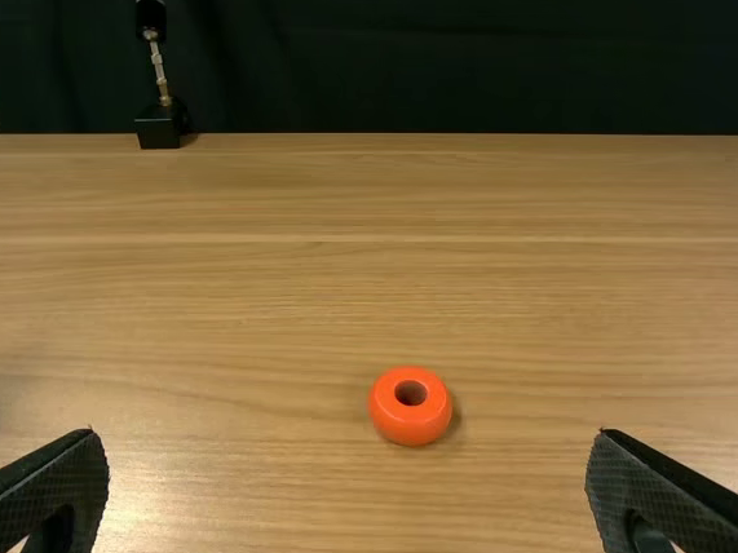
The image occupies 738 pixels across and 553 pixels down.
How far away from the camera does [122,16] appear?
0.62 m

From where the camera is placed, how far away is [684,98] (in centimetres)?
65.7

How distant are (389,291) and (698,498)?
0.30 meters

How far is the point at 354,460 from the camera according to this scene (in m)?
0.25

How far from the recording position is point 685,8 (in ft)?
1.97

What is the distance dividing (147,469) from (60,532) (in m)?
0.18

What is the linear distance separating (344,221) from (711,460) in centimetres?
29.8

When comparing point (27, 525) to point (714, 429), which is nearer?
point (27, 525)

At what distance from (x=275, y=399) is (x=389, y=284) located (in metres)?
0.13

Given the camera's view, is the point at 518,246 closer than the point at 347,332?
No

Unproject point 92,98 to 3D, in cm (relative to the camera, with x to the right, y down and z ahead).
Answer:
(-39.1, -25.2, 68.5)

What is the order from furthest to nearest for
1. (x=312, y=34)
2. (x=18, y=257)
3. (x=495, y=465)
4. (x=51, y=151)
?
(x=312, y=34), (x=51, y=151), (x=18, y=257), (x=495, y=465)

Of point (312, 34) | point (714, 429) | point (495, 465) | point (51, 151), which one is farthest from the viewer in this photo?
point (312, 34)

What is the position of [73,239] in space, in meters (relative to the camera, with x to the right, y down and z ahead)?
(-0.250, -0.031, 0.409)

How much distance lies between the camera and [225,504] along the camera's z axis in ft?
0.76

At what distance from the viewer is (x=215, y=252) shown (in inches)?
15.61

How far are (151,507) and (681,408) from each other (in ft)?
0.93

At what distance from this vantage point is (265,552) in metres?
0.21

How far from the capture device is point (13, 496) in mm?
68

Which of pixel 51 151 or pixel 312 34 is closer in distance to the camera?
pixel 51 151

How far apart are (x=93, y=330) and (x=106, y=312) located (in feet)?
0.06

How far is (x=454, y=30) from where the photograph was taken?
0.63 metres

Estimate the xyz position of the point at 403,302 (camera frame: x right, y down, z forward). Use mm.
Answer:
(24, 18, 352)
